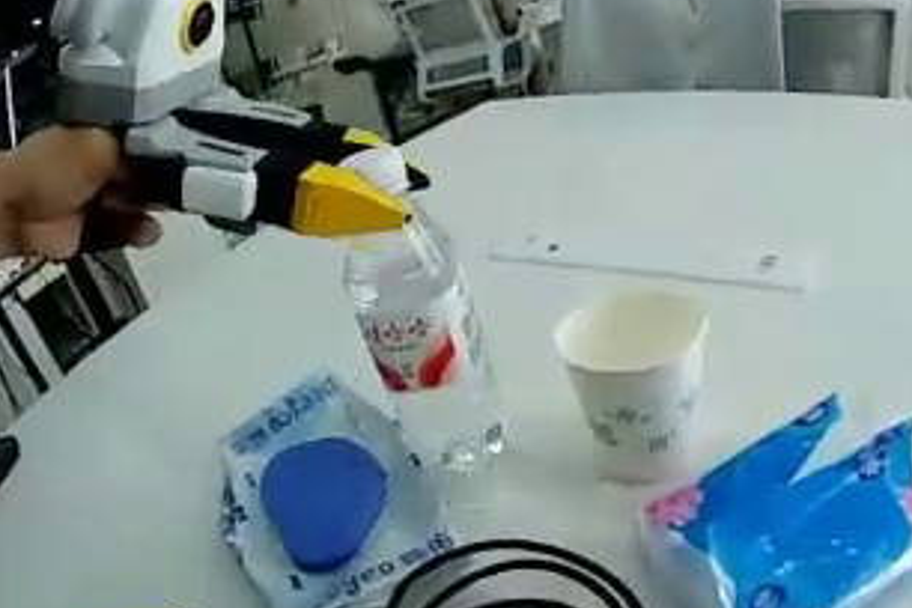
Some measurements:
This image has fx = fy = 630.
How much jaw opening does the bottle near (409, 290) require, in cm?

Something like 5 cm.

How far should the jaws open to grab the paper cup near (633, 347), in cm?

Just about 6 cm.

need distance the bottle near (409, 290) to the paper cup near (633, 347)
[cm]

Just about 12 cm.

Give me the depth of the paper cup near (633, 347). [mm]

Looks like 322 mm.

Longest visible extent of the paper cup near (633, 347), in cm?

Best guess, 10 cm.

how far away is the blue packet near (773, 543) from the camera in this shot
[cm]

About 25 cm.

